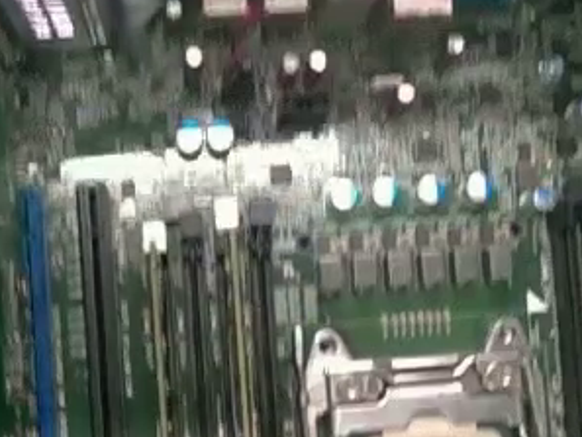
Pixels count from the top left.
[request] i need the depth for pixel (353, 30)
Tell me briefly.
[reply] About 250 mm.
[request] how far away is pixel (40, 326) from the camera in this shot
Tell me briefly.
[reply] 221 mm or so.
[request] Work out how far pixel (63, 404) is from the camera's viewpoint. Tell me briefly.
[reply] About 225 mm from the camera.
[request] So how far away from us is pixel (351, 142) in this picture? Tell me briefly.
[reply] 248 mm from the camera.
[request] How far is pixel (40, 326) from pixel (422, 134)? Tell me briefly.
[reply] Straight line: 131 mm.
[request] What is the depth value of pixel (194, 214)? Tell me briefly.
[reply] Roughly 225 mm.
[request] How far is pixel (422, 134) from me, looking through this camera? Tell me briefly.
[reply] Estimated at 251 mm.
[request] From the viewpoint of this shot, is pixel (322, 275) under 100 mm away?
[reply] no
